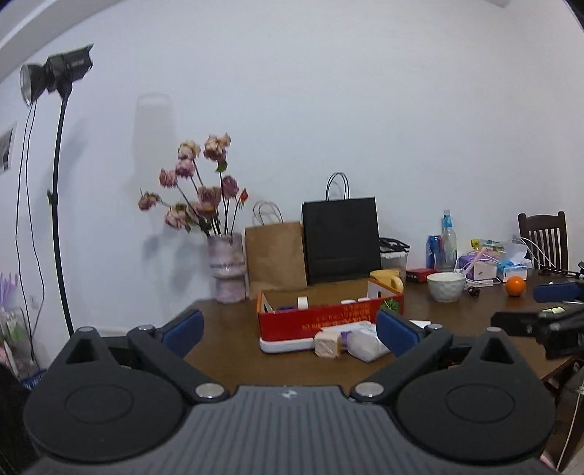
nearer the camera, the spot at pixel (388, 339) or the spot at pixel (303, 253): The spot at pixel (388, 339)
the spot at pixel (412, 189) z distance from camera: 101.2 centimetres
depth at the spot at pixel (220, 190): 83.0 centimetres
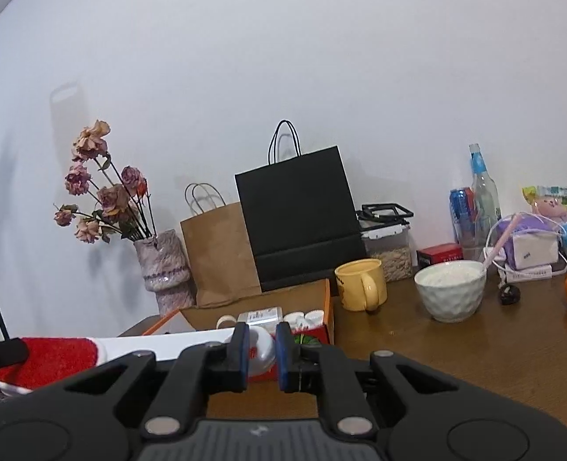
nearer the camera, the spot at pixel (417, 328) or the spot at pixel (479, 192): The spot at pixel (417, 328)
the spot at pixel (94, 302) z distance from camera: 105.3 centimetres
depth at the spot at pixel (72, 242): 103.7 centimetres
